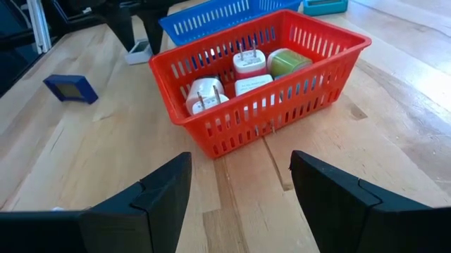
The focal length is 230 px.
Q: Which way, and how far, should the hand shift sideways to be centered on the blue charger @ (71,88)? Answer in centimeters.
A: left: 20.3 cm
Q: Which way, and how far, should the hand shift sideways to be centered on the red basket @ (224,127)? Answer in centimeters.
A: left: 1.1 cm
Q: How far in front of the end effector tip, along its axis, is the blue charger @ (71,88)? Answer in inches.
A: 7.4 in
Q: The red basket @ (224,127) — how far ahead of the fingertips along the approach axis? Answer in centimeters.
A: 5.5 cm
